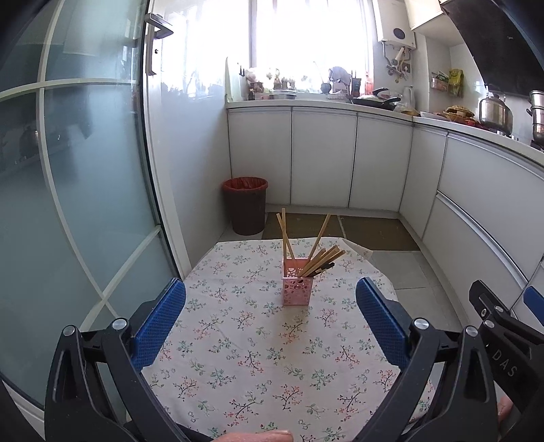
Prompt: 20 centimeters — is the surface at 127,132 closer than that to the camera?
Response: nope

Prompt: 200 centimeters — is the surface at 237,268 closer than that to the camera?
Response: yep

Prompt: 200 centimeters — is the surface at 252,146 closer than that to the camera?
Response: yep

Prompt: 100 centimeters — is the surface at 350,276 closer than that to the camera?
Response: yep

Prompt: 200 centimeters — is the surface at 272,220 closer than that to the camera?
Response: yep

